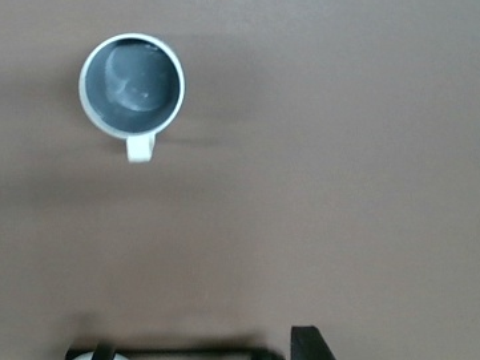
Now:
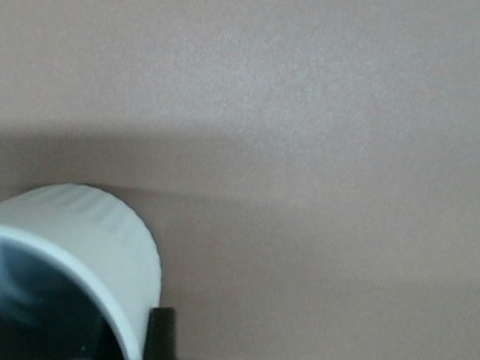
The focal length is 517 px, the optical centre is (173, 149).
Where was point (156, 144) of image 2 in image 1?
[179, 11]
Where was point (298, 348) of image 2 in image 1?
[250, 99]
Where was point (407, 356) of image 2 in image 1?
[299, 99]
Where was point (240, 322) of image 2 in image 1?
[223, 89]
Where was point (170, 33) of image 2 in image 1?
out of view
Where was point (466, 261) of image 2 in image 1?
[323, 53]
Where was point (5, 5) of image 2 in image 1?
out of view
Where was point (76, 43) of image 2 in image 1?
out of view
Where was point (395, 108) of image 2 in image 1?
out of view
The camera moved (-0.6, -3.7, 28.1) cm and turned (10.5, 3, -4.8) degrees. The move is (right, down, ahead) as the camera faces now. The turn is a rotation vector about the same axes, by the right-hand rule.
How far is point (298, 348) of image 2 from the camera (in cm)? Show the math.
Same point in image 1: (250, 99)
Lens distortion: small
Corrected for the turn = (250, 99) rotated by (-10.5, -3, 4.8) degrees = (222, 199)
Parallax in y = 199 - 348 = -149 px
Pixels from centre = 199 - 149 = 50 px
Depth = (focal length * move down - pixels from centre * move ahead) / parallax = (517 * (-3.7) - 50 * 28.1) / (-149) = (-1912.9 - 1405) / (-149) = -3317.9 / (-149) = 22.3 cm
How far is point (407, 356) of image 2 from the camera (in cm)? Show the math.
Same point in image 1: (299, 99)
Lens distortion: small
Corrected for the turn = (299, 99) rotated by (-10.5, -3, 4.8) degrees = (270, 203)
Parallax in y = 203 - 356 = -153 px
Pixels from centre = 203 - 149 = 54 px
Depth = (focal length * move down - pixels from centre * move ahead) / parallax = (517 * (-3.7) - 54 * 28.1) / (-153) = (-1912.9 - 1517.4) / (-153) = -3430.3 / (-153) = 22.4 cm
